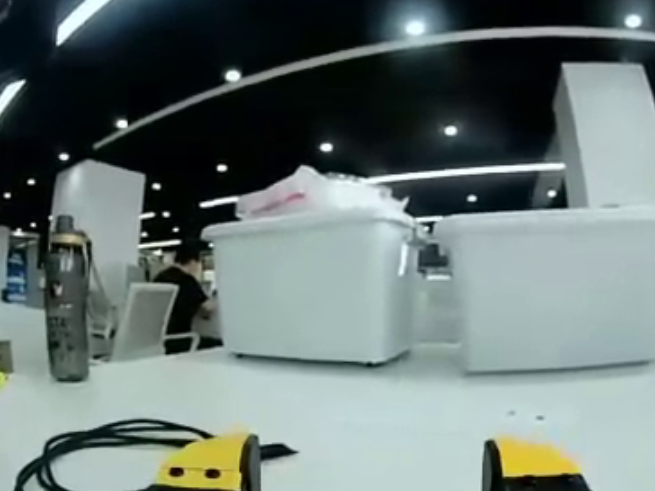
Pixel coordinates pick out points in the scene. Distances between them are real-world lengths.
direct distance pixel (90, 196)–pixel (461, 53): 180 inches
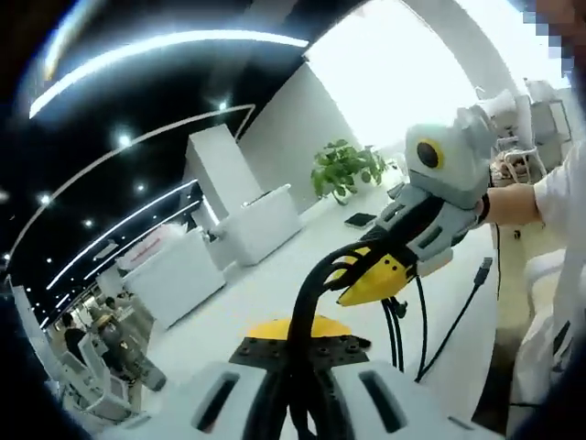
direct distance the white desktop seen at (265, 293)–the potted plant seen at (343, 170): 28 inches
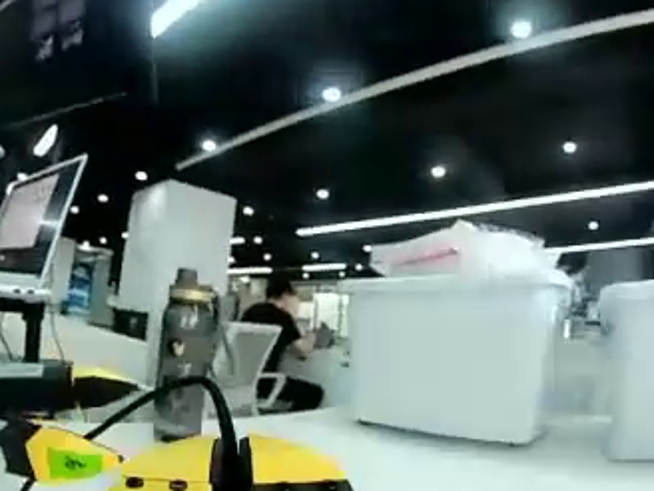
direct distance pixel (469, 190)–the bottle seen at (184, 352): 201 inches
